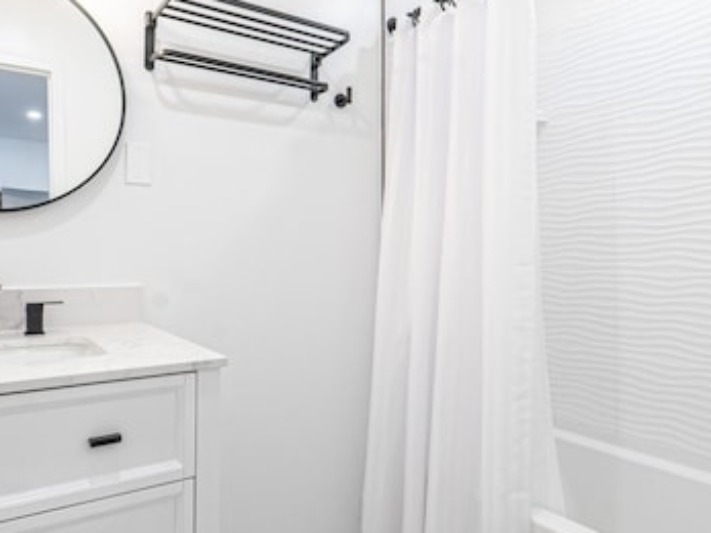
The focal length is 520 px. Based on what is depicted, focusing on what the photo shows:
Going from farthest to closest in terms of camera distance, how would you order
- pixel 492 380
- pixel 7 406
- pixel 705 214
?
pixel 705 214
pixel 492 380
pixel 7 406

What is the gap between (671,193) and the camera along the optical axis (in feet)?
6.27

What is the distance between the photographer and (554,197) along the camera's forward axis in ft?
7.31

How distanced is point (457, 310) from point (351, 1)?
3.79 feet

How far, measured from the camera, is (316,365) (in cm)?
179

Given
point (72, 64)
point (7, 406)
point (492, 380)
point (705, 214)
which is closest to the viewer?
point (7, 406)

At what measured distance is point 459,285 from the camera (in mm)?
1649

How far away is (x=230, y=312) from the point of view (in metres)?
1.59

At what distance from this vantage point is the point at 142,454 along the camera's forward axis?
3.11 ft

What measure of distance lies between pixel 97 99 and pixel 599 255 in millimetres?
1831

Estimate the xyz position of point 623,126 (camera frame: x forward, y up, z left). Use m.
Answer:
(2.03, 0.52, -0.97)

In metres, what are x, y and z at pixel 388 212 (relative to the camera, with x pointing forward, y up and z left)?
(1.85, 0.19, -0.10)

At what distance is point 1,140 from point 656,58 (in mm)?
2122

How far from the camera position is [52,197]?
1.26 m

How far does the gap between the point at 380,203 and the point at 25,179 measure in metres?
1.17

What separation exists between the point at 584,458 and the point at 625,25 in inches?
63.1

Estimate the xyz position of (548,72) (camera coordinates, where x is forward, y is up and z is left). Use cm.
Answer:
(227, 82, -79)

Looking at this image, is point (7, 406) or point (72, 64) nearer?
point (7, 406)

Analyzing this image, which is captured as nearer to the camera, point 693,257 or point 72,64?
point 72,64

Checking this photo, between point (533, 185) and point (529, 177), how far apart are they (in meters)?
0.03

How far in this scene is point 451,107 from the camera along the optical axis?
1.65 m

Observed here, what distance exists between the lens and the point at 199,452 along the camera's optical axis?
101 cm

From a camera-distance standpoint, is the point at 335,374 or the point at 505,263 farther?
the point at 335,374
